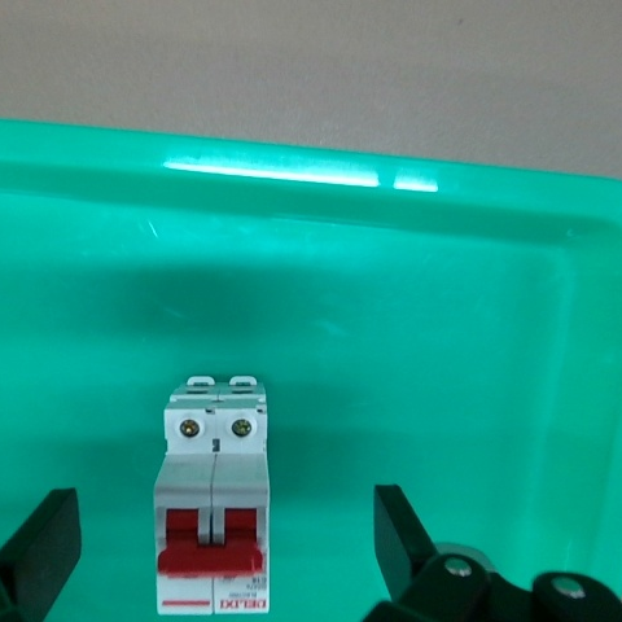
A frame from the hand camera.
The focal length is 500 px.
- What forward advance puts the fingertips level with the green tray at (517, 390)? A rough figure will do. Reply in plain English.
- 6 centimetres from the fingertips.
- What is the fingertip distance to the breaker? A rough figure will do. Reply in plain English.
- 1 centimetre.
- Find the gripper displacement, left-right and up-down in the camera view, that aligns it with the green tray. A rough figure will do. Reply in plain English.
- I'd say 12 centimetres to the right and 2 centimetres up.
